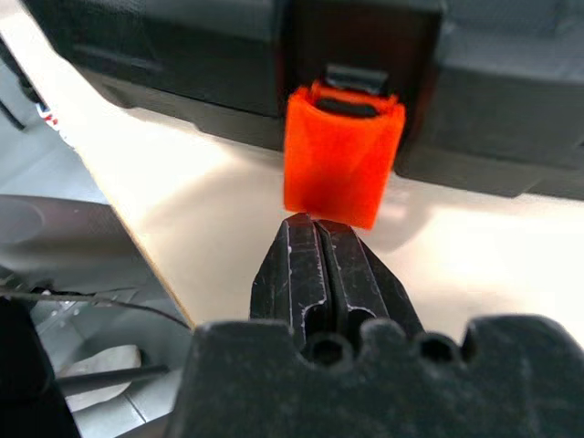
Prompt: I'd like to know how much farther pixel (x=224, y=311) is than the orange latch at pixel (x=342, y=155) from where the camera is.
(A) 0.028 meters
(B) 0.049 meters
(C) 0.016 meters
Response: A

Prompt: Looking at this photo, would you say pixel (x=47, y=241) is nearer to the camera than pixel (x=215, y=295)?
(A) No
(B) Yes
Response: A

Prompt: From where this photo was taken, how far away is pixel (x=214, y=111)?
(A) 0.066 meters
(B) 0.116 meters
(C) 0.022 meters
(D) 0.038 meters
Response: B

Prompt: Please report the distance between the lens and pixel (x=545, y=225).
(A) 0.115 meters
(B) 0.058 meters
(C) 0.082 meters
Response: A

Prompt: For the log: distance between pixel (x=47, y=241) and the orange latch at pixel (x=342, y=155)?
(A) 0.518 meters
(B) 0.164 meters
(C) 0.292 meters
(D) 0.092 meters
Response: C

Prompt: Measure pixel (x=215, y=295) to pixel (x=545, y=225), straight line.
(A) 0.071 meters
(B) 0.165 meters
(C) 0.108 meters
(D) 0.046 meters
Response: C

Prompt: Give the 3D distance separating pixel (x=224, y=311) and pixel (x=214, y=111).
(A) 0.607 meters
(B) 0.064 meters
(C) 0.136 meters
(D) 0.287 meters
Response: B

Prompt: what depth is pixel (x=459, y=262) at
(A) 0.115 meters
(B) 0.224 meters
Response: A

